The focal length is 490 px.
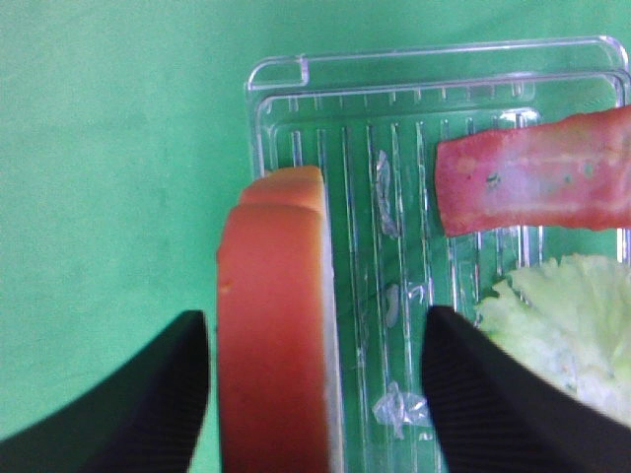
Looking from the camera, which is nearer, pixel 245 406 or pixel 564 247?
pixel 245 406

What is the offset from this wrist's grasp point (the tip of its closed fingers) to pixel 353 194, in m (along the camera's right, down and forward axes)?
(0.018, -0.041, 0.095)

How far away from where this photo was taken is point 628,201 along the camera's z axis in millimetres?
174

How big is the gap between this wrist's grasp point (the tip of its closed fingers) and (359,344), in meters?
0.11

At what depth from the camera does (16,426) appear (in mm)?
214

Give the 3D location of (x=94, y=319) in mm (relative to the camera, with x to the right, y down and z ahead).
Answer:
(-95, 45, 212)

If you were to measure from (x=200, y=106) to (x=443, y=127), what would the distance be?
0.347ft

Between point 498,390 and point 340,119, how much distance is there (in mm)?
150

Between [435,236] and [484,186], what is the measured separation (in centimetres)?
3.0

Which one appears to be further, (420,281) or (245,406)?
(420,281)

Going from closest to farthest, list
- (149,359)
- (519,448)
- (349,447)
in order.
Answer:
1. (519,448)
2. (149,359)
3. (349,447)

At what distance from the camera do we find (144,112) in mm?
206

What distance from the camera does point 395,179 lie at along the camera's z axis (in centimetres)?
21.6

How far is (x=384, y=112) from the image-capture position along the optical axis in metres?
0.21

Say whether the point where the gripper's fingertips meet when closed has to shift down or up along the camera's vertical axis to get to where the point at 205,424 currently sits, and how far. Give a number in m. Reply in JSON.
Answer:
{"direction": "down", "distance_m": 0.062}

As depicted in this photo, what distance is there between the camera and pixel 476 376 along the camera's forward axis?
88mm

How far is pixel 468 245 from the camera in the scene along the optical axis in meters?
0.22

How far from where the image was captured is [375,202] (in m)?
0.22

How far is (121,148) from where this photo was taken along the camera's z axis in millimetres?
206

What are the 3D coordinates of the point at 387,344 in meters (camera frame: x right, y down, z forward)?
(0.034, 0.059, 0.222)

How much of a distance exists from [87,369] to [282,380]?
0.16 metres

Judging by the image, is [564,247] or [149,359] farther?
[564,247]

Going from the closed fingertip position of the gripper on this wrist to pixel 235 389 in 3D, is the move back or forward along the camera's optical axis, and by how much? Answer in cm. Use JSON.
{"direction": "back", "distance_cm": 2.9}

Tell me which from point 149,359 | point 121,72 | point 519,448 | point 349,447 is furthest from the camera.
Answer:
point 349,447

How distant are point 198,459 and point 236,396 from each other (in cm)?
15.5

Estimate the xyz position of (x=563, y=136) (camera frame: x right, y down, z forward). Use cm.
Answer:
(10.1, -3.2, 19.8)
